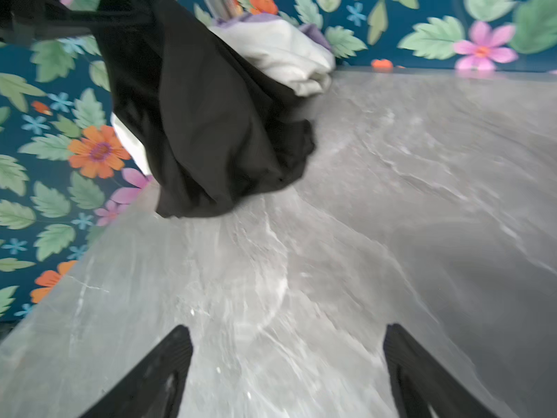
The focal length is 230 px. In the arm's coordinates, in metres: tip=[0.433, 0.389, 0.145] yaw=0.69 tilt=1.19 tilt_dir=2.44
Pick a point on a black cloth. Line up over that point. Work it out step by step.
Black cloth: pixel (202, 108)
Spot straight below the gripper: (345, 369)
Gap right in the image ≈ -0.078 m
Gap up in the image ≈ 0.189 m
Image right, in the arm's axes = (cos(yaw), sin(yaw)) = (cos(0.69), sin(0.69)) = (0.771, 0.637)
Image up, in the arm's axes = (-sin(yaw), cos(yaw)) = (-0.637, 0.771)
Move = gap right × image right + gap up × image up = -0.078 × (0.771, 0.637) + 0.189 × (-0.637, 0.771) = (-0.181, 0.096) m
Target = tip + move = (0.433, 0.389) + (-0.181, 0.096) = (0.252, 0.485) m
Length of the move = √((-0.181)² + 0.096²) = 0.205 m
Lined up to begin with (within 0.02 m)? 0.205 ≥ 0.02, so no
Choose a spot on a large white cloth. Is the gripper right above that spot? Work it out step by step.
Large white cloth: pixel (271, 44)
Spot straight below the gripper: (345, 369)
Gap right in the image ≈ -0.020 m
Gap up in the image ≈ 0.339 m
Image right, in the arm's axes = (cos(yaw), sin(yaw)) = (cos(0.69), sin(0.69)) = (0.771, 0.637)
Image up, in the arm's axes = (-sin(yaw), cos(yaw)) = (-0.637, 0.771)
Move = gap right × image right + gap up × image up = -0.020 × (0.771, 0.637) + 0.339 × (-0.637, 0.771) = (-0.231, 0.249) m
Target = tip + move = (0.433, 0.389) + (-0.231, 0.249) = (0.202, 0.638) m
Length of the move = √((-0.231)² + 0.249²) = 0.340 m
Lined up (within 0.02 m)? 0.340 ≥ 0.02, so no
